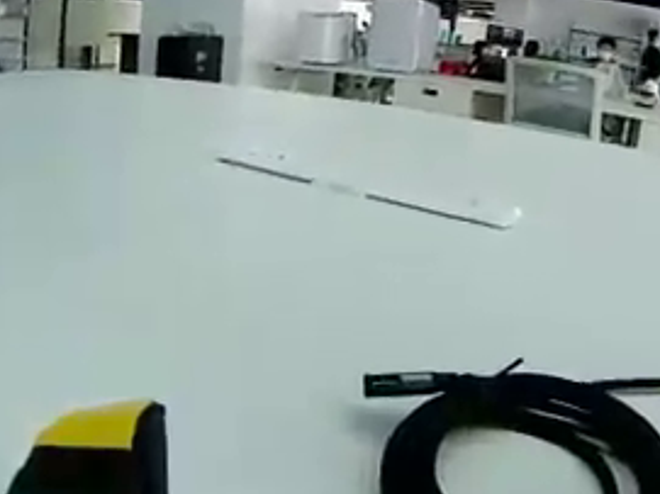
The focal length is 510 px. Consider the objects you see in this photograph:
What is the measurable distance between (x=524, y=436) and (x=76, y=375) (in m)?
0.17

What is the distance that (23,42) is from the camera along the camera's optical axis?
6183mm

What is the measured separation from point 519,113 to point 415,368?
2.10 meters

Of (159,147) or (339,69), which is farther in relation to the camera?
(339,69)

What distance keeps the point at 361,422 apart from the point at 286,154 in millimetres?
421

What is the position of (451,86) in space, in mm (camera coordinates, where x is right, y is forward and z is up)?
(559, 2275, 751)

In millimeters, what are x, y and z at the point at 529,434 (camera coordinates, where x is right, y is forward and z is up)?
(67, 162, -67)

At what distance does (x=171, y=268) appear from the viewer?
10.86 inches

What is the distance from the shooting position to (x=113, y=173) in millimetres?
445

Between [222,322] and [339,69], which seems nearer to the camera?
[222,322]

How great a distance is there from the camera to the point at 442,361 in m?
0.21

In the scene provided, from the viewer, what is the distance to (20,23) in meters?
6.07

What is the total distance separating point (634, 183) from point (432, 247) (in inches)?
15.53

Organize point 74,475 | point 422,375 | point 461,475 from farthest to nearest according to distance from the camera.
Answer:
1. point 422,375
2. point 461,475
3. point 74,475

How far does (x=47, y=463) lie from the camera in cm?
9.0

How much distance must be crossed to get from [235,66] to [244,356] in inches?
116.98

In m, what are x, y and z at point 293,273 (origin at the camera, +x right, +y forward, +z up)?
(-0.020, 0.282, -0.015)

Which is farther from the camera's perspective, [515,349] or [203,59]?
[203,59]

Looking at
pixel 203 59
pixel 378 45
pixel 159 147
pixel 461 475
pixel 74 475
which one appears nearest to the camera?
pixel 74 475

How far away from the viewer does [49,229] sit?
30.9cm

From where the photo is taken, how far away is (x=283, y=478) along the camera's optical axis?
146 mm

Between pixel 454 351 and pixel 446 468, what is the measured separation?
7.2 centimetres

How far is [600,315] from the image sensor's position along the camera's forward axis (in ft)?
0.81
